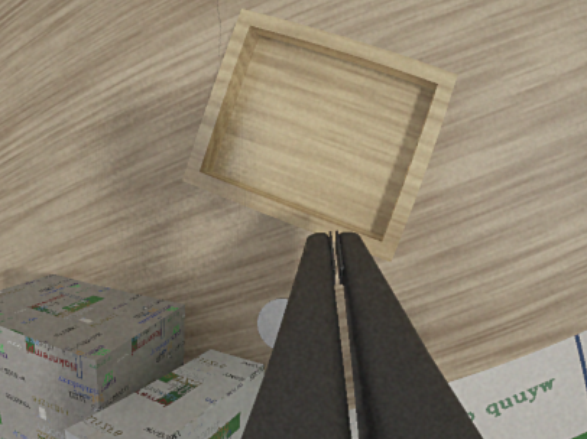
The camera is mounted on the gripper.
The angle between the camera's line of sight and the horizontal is 76 degrees.
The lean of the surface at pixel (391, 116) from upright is 90 degrees.
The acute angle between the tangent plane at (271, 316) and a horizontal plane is 0 degrees.
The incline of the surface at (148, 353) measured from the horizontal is 90 degrees.
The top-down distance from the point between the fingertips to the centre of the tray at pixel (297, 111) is 35 mm.
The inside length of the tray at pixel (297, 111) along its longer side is 74 mm.
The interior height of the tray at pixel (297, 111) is 14 mm.
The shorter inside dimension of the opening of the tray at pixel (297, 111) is 60 mm.
